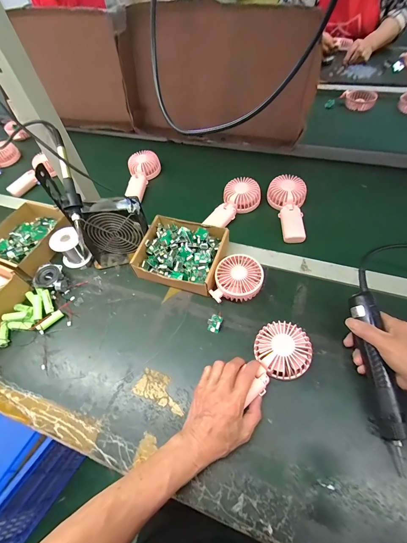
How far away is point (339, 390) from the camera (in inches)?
16.01

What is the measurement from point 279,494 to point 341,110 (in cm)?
101.3

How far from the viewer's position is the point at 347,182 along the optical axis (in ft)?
2.591

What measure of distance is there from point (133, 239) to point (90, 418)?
0.330m

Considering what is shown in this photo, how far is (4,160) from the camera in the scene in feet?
2.726

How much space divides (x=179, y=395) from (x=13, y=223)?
56.0 cm

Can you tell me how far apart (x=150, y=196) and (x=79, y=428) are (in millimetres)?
813

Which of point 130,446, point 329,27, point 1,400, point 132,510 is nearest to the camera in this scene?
point 132,510

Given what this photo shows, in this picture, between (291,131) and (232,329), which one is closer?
(232,329)

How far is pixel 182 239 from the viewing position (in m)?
0.549

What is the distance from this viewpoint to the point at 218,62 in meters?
0.700

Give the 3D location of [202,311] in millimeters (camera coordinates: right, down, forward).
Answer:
(-2, 75, 495)

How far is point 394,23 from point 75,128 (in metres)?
1.187

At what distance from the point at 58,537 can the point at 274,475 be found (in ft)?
0.853

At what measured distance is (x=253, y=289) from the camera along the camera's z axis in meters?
0.470

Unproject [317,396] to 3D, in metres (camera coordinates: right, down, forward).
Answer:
(0.178, 0.194, 0.412)

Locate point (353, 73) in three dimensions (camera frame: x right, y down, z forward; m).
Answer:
(0.517, -0.680, 0.913)

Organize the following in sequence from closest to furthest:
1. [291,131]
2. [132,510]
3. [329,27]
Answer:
[132,510]
[291,131]
[329,27]

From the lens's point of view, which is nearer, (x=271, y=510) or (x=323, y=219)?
(x=271, y=510)

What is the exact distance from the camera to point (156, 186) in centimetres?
100.6

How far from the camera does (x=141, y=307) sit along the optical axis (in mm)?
512

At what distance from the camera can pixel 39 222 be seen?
2.071ft

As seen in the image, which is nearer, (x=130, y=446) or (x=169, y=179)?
(x=130, y=446)
